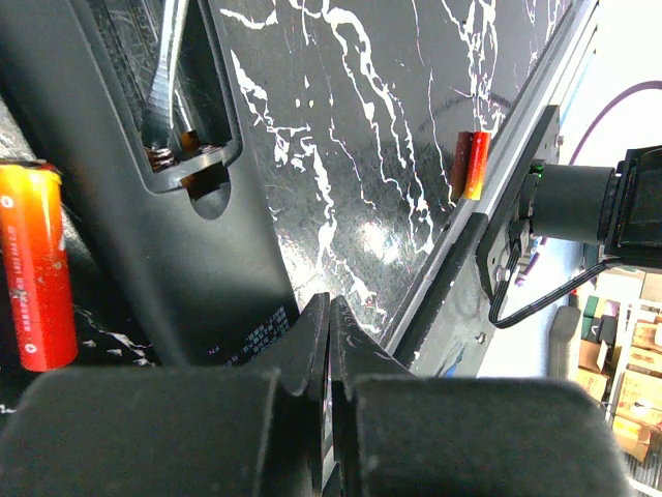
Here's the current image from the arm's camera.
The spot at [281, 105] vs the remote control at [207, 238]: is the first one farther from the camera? Yes.
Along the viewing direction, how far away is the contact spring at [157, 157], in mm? Roughly 88 mm.
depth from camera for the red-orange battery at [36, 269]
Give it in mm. Roughly 80 mm.
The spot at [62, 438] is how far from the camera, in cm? Roughly 3.1 cm.
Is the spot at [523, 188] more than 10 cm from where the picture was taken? Yes.
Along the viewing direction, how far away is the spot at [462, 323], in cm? Roughly 29.7 cm.
